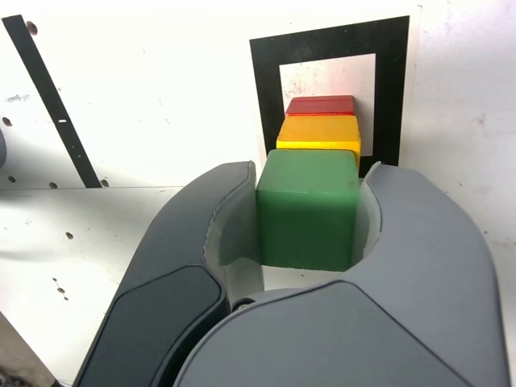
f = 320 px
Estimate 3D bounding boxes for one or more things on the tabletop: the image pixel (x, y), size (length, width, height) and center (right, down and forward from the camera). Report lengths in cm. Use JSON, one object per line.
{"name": "red block", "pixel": [343, 105], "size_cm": [3.9, 0.3, 3.9], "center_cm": [4.0, -5.7, 20.0]}

